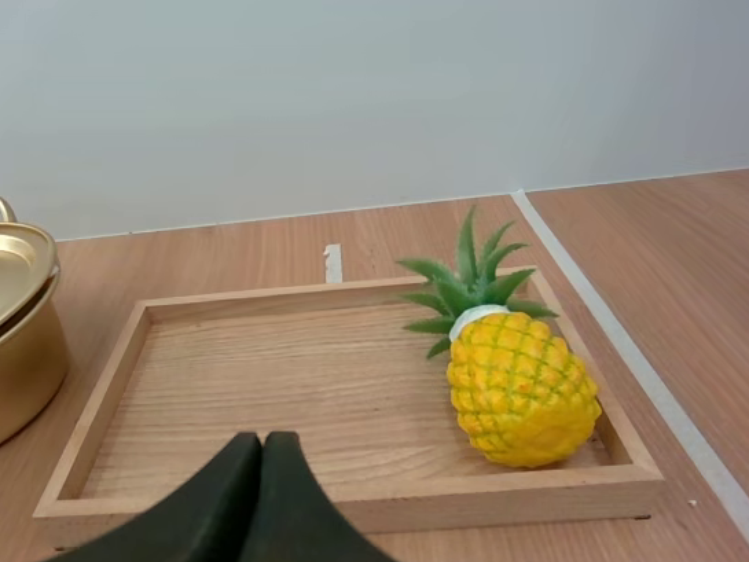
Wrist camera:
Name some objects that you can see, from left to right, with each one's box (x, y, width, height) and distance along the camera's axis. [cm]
1. wooden tray: [34, 278, 628, 270]; 30.4 cm
2. yellow toy pineapple: [399, 207, 202, 260]; 20.4 cm

